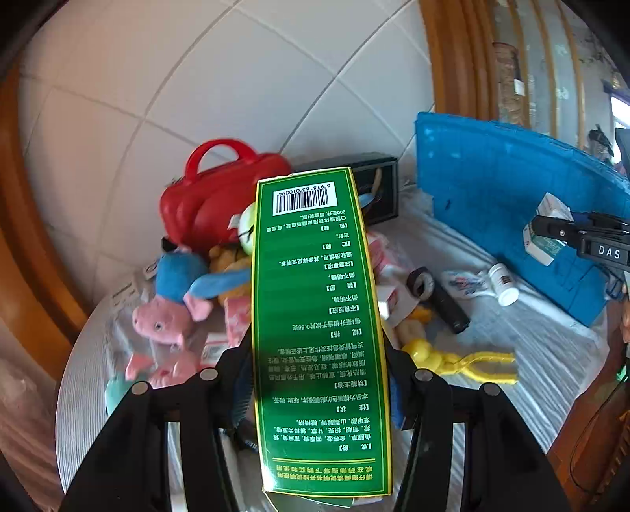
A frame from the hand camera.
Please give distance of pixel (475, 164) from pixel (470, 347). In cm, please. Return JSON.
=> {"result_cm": 33.5}
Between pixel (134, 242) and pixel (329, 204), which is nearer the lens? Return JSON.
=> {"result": "pixel (329, 204)"}
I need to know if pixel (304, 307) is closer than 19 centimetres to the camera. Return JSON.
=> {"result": true}
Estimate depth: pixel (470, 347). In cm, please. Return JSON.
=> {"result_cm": 30.4}
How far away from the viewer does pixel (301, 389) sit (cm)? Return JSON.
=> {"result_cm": 8.2}
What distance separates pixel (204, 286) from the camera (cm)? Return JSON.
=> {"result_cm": 27.9}
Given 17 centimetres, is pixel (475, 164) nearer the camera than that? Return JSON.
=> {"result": false}
